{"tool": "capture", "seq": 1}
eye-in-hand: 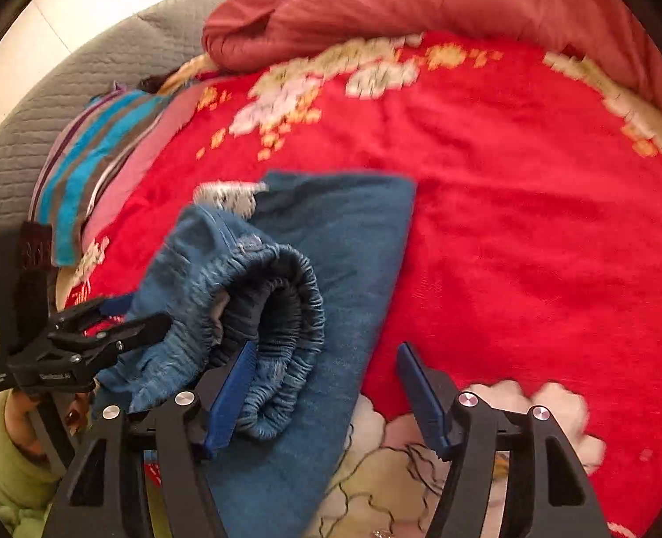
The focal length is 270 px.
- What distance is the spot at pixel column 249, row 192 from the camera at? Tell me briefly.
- 0.178m, roughly.
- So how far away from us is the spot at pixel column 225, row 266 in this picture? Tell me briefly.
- Roughly 0.108m.
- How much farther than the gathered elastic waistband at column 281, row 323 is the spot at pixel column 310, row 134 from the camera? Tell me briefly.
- Roughly 0.134m farther from the camera.
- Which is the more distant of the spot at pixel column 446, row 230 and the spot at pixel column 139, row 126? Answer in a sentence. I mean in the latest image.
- The spot at pixel column 139, row 126, it's more distant.
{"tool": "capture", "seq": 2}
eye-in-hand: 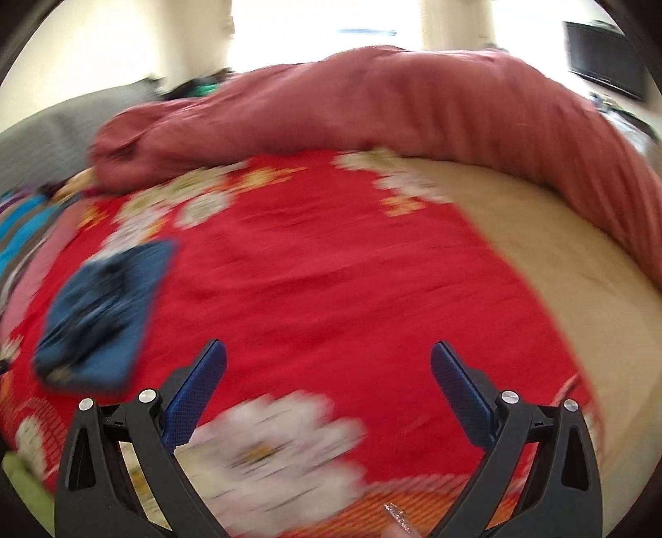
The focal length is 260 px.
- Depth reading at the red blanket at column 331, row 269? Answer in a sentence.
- It's roughly 0.243m from the lens.
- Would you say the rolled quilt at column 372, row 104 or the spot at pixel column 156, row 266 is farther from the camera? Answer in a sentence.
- My answer is the rolled quilt at column 372, row 104.
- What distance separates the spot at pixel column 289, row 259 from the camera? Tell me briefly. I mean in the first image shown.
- Roughly 0.111m from the viewpoint.
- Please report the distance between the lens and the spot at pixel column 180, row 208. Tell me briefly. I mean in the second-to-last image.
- 0.290m from the camera.
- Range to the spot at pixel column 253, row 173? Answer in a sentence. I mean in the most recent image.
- It's roughly 0.471m from the lens.
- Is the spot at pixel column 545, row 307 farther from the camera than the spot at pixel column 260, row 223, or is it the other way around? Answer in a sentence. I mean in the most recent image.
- That would be the spot at pixel column 260, row 223.
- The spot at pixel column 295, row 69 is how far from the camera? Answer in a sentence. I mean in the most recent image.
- That's 0.526m.
